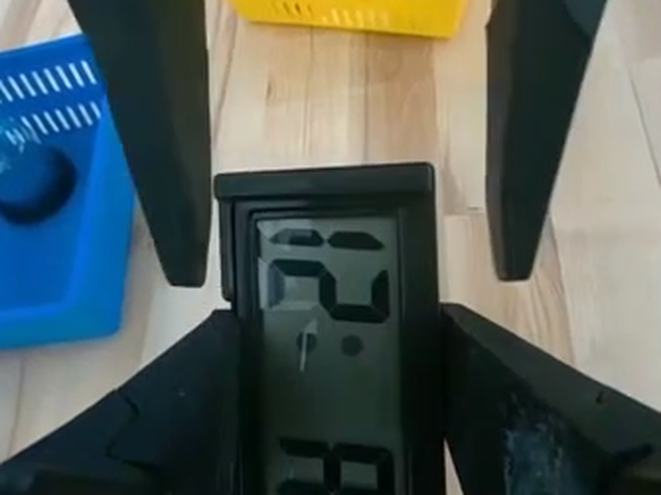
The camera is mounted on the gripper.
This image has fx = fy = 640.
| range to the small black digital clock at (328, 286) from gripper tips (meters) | 0.013 |
